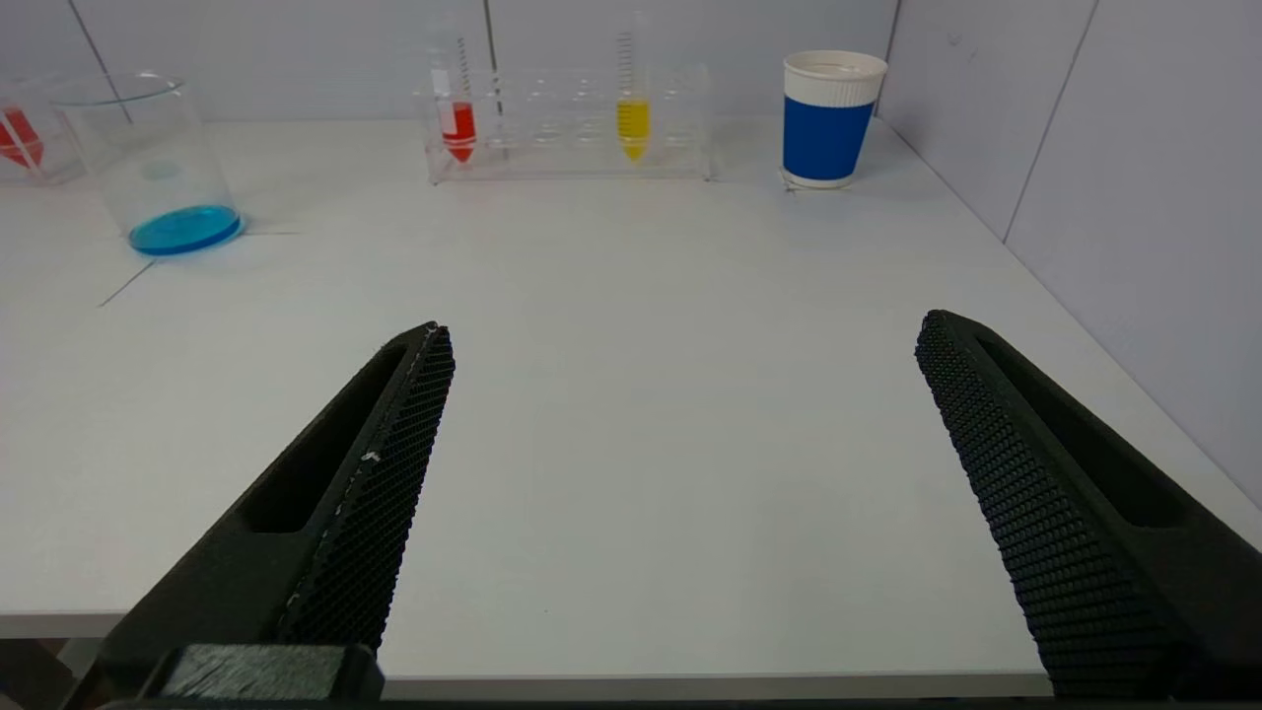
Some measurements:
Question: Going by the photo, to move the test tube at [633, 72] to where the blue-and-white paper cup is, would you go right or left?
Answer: right

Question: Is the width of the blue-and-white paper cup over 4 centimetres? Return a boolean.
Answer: true

